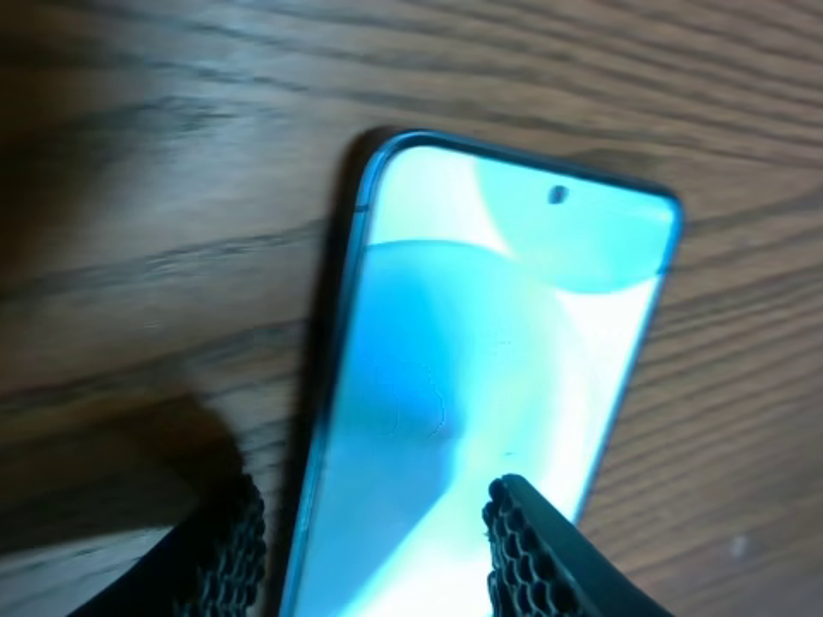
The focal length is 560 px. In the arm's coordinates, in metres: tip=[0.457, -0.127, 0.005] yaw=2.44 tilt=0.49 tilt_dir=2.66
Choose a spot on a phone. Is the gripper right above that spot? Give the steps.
Phone: pixel (510, 251)
Spot straight below the gripper: (351, 495)
Offset right in the picture ≈ 0.028 m
Offset up in the picture ≈ 0.042 m
Picture right, in the arm's axes = (cos(yaw), sin(yaw)) = (cos(2.44), sin(2.44)) = (-0.764, 0.645)
Picture up, in the arm's axes = (-sin(yaw), cos(yaw)) = (-0.645, -0.764)
Move = offset right × picture right + offset up × picture up = 0.028 × (-0.764, 0.645) + 0.042 × (-0.645, -0.764) = (-0.048, -0.014) m
New position = tip + move = (0.457, -0.127) + (-0.048, -0.014) = (0.409, -0.141) m
Distance to move = √((-0.048)² + (-0.014)²) = 0.050 m
Lined up (within 0.02 m)? 0.050 ≥ 0.02, so no
